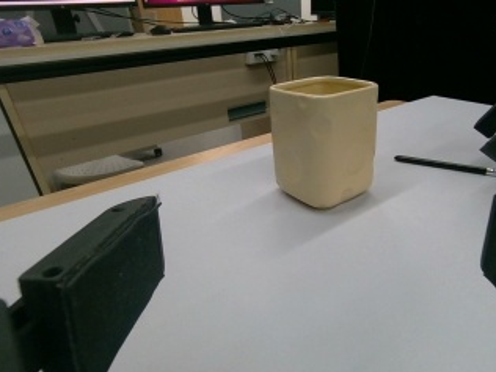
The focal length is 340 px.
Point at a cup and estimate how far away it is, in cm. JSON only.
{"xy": [325, 142], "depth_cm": 28.9}
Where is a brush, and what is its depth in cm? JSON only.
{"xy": [466, 167], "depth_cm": 38.3}
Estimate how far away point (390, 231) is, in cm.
29.0
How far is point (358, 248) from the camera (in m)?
0.272
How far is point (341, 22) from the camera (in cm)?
144.7
